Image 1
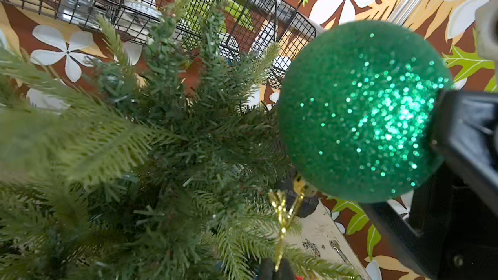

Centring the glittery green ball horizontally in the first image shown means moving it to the left.
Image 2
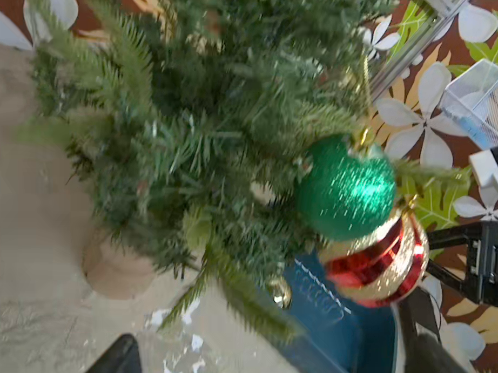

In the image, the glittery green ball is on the right.
